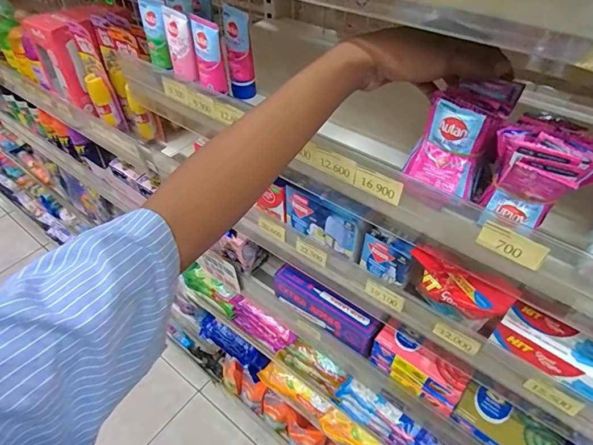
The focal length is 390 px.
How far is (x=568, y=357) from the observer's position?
1.276 feet

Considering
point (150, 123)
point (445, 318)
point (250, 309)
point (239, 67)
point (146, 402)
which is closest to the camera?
point (445, 318)

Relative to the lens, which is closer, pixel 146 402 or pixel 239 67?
pixel 239 67

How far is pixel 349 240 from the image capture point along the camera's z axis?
495 mm

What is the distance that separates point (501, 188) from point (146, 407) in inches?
63.55

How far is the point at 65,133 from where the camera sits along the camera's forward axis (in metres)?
1.049

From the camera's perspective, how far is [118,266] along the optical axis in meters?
0.290

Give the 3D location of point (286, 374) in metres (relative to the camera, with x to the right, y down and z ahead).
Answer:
(-0.026, 0.398, 1.029)

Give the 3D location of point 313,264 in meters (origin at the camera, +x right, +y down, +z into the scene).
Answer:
(0.024, 0.061, 0.568)

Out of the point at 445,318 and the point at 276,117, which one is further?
the point at 445,318

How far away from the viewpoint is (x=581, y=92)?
0.575 metres

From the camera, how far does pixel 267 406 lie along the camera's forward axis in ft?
4.134

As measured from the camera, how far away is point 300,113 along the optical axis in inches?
13.76

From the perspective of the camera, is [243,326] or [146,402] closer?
[243,326]

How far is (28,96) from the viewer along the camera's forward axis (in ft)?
3.443

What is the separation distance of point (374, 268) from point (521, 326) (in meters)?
0.168

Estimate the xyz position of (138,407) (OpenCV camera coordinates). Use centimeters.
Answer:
(-61.9, 72.8, 154.2)

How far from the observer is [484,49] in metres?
0.330

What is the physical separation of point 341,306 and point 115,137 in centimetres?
54.5

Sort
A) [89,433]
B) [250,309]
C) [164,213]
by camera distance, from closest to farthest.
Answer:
1. [89,433]
2. [164,213]
3. [250,309]

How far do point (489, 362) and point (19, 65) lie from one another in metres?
1.145

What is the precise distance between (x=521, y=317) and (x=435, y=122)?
0.762ft

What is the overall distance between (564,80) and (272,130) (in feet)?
1.613
